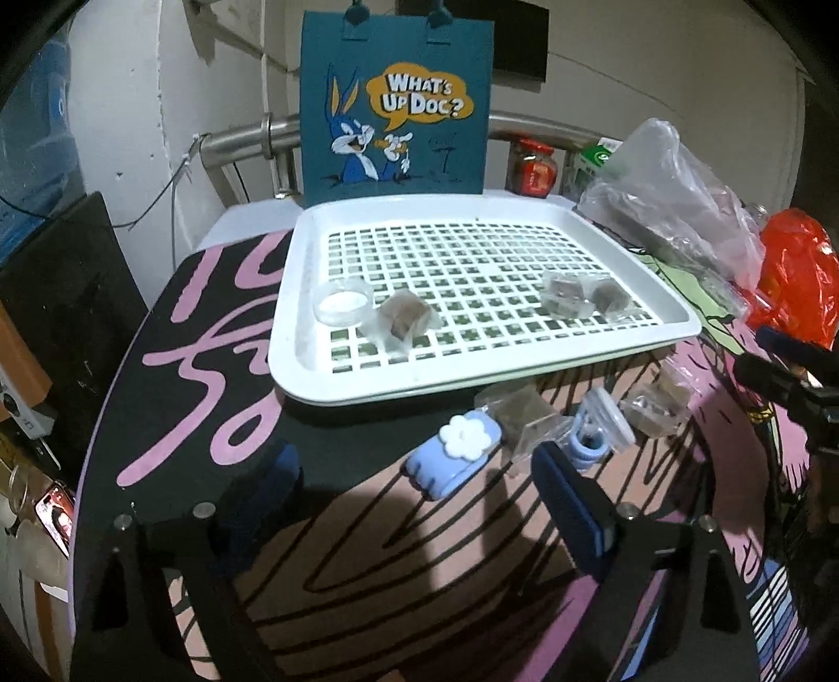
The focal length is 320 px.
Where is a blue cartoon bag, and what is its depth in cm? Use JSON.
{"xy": [394, 93], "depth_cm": 32.1}
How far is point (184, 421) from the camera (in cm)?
15.3
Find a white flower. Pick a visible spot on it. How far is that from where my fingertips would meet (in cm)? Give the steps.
Where the fingertips would meet: pixel (415, 438), depth ≈ 13.1 cm
White flower: pixel (464, 439), depth ≈ 13.2 cm
Ahead = object depth - fingertip depth = 13.2 - 13.1 = 0.1 cm
Right of the fingertips ≈ 2.1 cm
Down from the fingertips ≈ 0.1 cm
Distance = √(ahead² + right² + down²) = √(0.1² + 2.1² + 0.1²) = 2.1 cm
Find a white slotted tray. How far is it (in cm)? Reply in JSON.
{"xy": [476, 256], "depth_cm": 27.6}
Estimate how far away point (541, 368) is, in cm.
15.1
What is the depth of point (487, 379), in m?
0.146
